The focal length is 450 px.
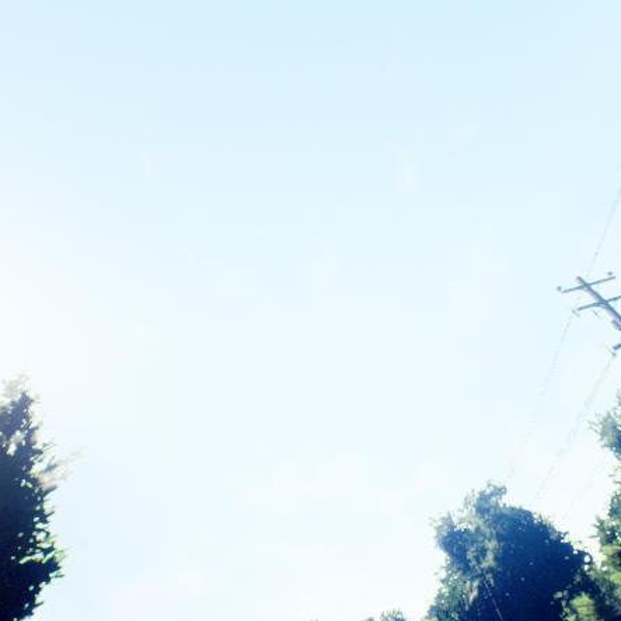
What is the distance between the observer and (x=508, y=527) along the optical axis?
1984 inches

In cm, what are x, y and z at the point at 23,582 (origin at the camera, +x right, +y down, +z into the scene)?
(-453, 442, 758)

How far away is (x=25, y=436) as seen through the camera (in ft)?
32.8

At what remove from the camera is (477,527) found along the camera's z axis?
181 feet

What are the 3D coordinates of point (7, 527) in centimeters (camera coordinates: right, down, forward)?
(-519, 385, 831)

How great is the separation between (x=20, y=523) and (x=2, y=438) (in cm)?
243

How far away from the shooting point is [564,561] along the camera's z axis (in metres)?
56.1

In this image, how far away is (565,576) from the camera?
53.4 metres

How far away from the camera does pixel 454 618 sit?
46074 mm

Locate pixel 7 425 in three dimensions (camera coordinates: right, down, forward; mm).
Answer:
(-6096, 2421, 9882)

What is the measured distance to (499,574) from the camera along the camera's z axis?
45.6m

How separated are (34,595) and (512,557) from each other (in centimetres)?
5437

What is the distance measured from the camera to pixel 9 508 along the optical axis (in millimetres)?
8322

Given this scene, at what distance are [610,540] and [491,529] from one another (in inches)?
603

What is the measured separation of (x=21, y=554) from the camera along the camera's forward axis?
27.4 feet

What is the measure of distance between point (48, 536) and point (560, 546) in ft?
217
